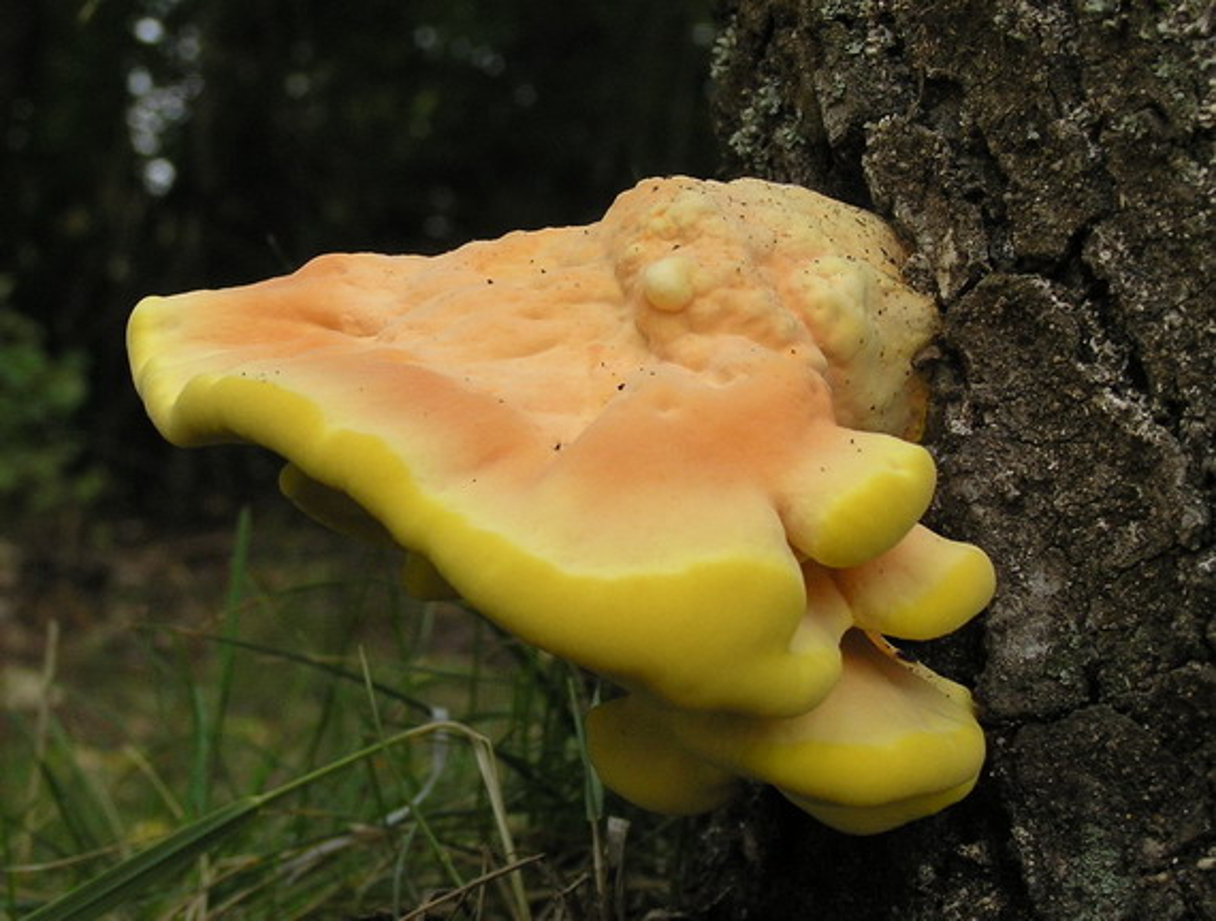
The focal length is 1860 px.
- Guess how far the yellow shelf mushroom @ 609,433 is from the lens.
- Roughly 46.9cm from the viewpoint.
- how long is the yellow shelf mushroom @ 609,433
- About 23.0cm.
